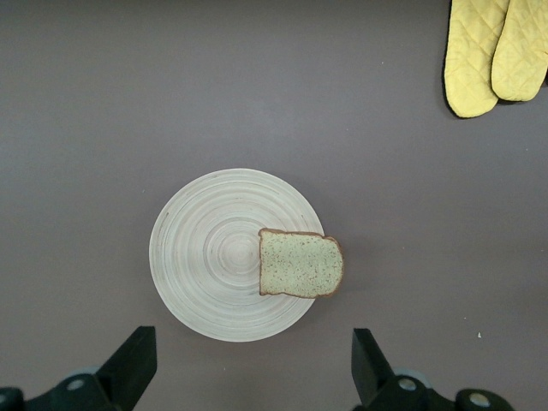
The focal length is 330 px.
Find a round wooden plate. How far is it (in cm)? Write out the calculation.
Position in the image: (210, 258)
Edges: (222, 340), (245, 168)
Size in the image = sqrt((245 - 222)^2 + (340 - 168)^2) = 174 px
Physical size ≈ 29.8 cm
Distance from the camera = focal length * physical size / size in the image = 330 * 29.8 / 174 = 56.5 cm
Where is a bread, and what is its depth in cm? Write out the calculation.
Position in the image: (300, 265)
Edges: (260, 261), (343, 268)
Size in the image = sqrt((343 - 260)^2 + (268 - 261)^2) = 83 px
Physical size ≈ 13.9 cm
Distance from the camera = focal length * physical size / size in the image = 330 * 13.9 / 83 = 55.3 cm
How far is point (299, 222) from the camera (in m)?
0.56
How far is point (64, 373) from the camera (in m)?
0.61
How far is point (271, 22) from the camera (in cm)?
55.3
